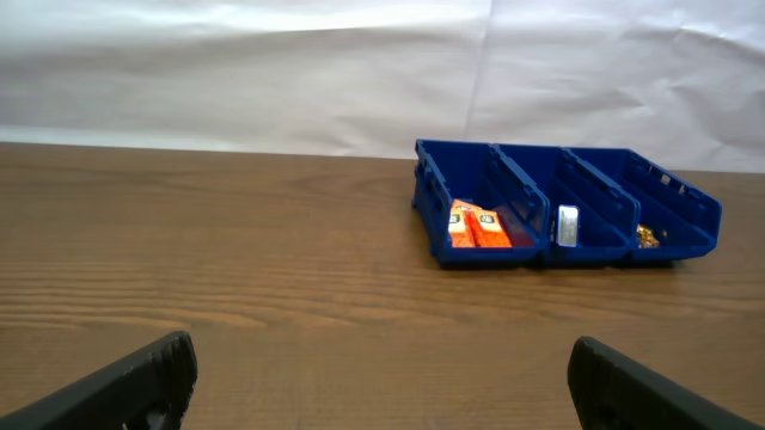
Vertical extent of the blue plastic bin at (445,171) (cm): 8.2
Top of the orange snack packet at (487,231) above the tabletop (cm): 3.1
